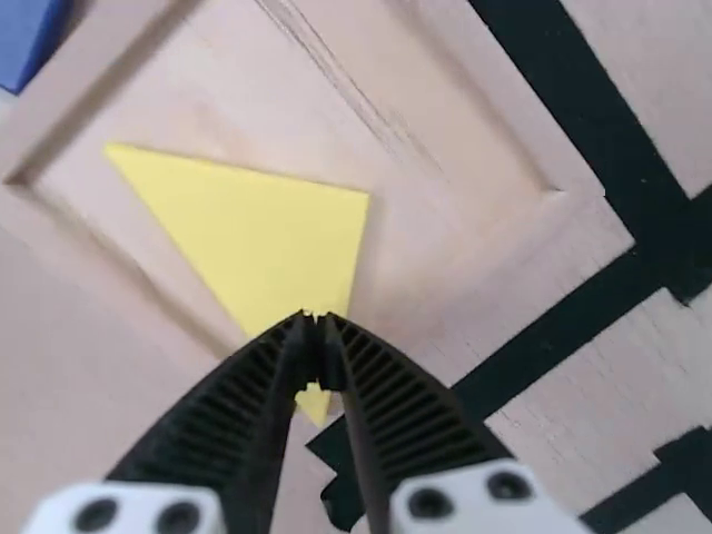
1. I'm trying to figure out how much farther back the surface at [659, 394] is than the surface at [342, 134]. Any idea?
3.6 cm
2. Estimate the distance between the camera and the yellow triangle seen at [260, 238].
14.4 cm
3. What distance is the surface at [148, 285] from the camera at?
14.5 cm
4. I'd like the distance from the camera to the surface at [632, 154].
14.5 cm
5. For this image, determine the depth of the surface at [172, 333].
15.1 cm
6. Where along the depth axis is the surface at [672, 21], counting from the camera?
13.4 cm
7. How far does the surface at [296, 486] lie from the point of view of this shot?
17.7 cm
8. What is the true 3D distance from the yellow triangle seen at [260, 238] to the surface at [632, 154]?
10.9 cm
